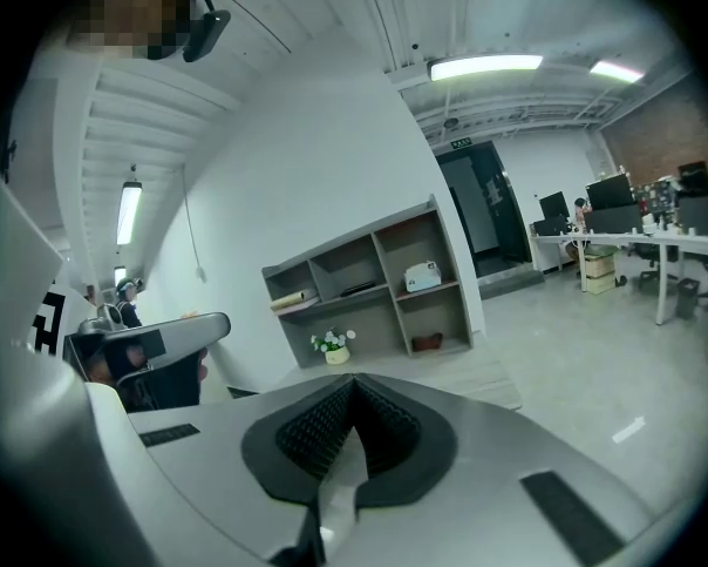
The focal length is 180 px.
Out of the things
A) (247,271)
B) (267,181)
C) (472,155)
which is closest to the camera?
(267,181)

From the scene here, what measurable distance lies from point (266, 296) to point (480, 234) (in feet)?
12.198

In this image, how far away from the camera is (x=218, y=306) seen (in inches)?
48.73

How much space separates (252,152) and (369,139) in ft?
2.462

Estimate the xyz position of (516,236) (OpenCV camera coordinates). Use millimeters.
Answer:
(2698, -791, 2234)

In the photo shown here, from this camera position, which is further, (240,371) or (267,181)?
(240,371)

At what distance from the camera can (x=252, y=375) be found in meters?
1.244

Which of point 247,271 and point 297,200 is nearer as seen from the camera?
point 297,200

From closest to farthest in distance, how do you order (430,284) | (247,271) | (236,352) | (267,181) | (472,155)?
(430,284) < (267,181) < (247,271) < (236,352) < (472,155)

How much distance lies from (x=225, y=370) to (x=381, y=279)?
5.798ft

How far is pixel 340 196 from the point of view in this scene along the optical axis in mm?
738

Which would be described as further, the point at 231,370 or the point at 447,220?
the point at 231,370

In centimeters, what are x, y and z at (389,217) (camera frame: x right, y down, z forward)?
(14.4, -26.7, 67.9)

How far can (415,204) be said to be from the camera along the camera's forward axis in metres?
0.643

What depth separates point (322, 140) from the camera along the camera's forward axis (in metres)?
0.708

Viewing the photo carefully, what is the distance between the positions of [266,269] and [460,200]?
362.8 cm

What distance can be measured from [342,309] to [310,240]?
1.224 ft

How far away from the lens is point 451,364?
1.715 ft

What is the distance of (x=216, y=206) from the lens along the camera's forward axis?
1.051m

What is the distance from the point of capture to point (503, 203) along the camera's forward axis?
226.6cm

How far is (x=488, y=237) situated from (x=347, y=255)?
347.4 cm

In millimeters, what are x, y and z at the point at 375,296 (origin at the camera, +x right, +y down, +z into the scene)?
(97, 58, 778)

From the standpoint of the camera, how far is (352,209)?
0.733 m
